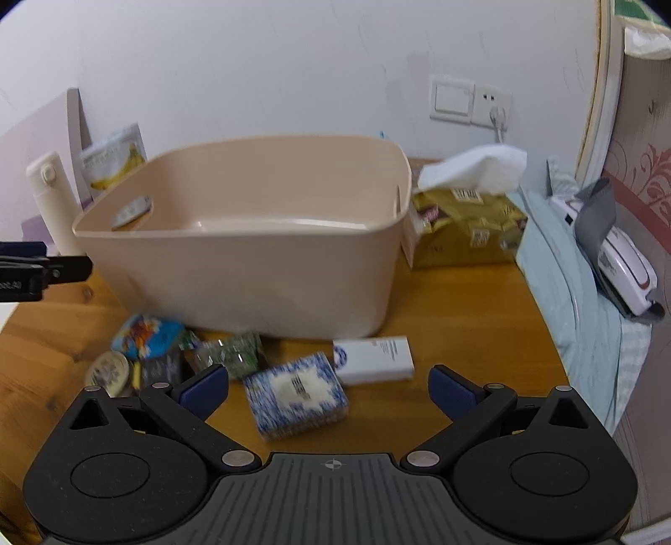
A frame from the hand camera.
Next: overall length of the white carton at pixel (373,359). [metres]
That's around 0.060 metres.
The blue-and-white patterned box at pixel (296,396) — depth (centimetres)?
I'd estimate 20.4 centimetres.
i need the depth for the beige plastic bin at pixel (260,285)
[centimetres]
Maybe 20.5 centimetres.
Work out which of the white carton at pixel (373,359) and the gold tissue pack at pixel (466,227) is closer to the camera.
The white carton is in front.
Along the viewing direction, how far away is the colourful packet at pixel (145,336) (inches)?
About 9.6 inches.
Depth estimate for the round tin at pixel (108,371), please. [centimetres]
21.7 centimetres from the camera.
